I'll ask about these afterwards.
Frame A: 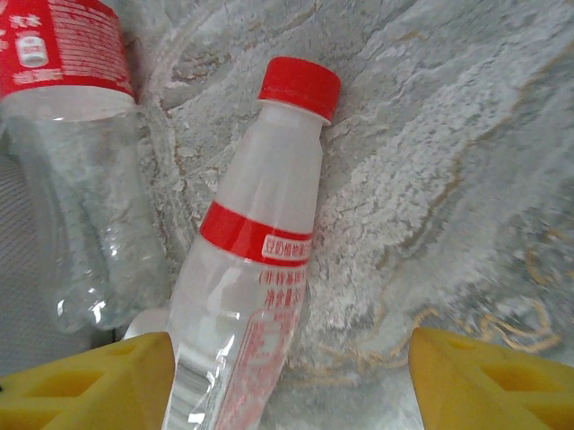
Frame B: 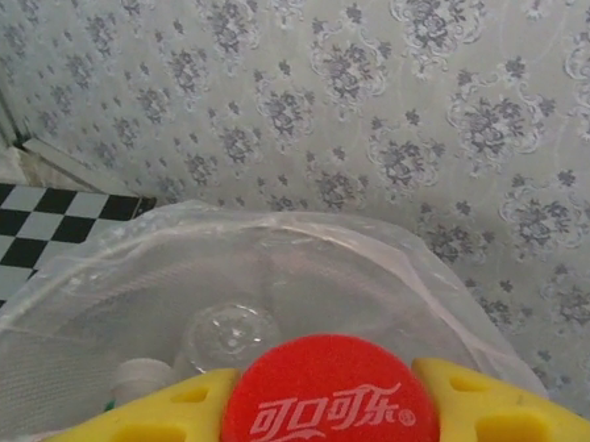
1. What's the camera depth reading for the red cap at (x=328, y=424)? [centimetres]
6.9 centimeters
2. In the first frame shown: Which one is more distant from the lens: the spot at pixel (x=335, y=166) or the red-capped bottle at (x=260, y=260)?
The spot at pixel (x=335, y=166)
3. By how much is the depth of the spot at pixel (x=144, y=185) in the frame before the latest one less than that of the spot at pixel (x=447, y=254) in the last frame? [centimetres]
24.4 centimeters
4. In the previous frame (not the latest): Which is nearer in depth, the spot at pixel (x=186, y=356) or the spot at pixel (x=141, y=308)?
The spot at pixel (x=186, y=356)
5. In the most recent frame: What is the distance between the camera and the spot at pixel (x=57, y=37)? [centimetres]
58.8 centimeters
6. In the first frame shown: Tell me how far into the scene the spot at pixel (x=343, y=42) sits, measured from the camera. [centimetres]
14.4 centimeters
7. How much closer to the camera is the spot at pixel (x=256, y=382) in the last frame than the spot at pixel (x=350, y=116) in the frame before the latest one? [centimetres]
7.3 centimeters
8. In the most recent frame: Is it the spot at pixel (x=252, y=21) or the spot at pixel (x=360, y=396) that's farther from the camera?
The spot at pixel (x=252, y=21)
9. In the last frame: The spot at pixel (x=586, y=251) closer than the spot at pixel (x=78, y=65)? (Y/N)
Y
